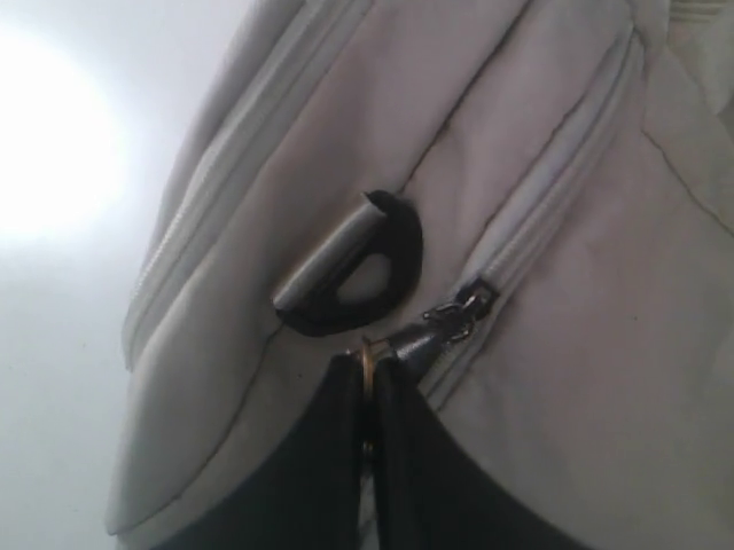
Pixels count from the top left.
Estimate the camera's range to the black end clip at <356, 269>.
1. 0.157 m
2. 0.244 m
1.
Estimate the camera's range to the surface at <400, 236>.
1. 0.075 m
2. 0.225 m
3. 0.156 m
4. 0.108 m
3.
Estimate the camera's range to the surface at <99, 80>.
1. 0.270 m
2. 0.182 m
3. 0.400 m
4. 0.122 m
3.
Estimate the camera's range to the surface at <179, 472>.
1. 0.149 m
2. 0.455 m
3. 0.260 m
1.
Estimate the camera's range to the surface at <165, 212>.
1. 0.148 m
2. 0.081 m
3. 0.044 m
1.
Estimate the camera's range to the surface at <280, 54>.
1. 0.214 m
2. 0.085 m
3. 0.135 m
3.
